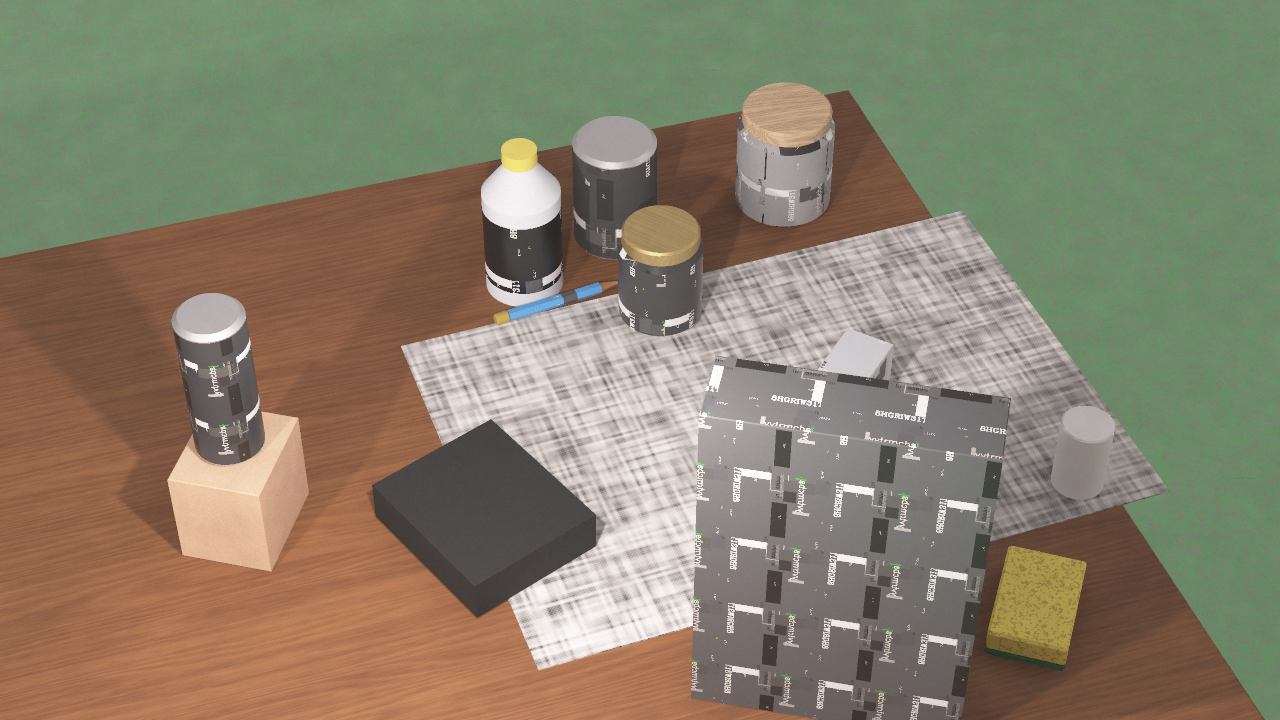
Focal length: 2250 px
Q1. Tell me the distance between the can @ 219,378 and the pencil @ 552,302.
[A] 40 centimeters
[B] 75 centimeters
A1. A

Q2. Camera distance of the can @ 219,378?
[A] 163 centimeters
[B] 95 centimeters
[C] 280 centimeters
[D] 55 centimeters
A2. A

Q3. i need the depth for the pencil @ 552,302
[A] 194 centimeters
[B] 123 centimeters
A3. A

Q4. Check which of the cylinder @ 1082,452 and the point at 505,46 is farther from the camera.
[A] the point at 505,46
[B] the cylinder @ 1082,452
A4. A

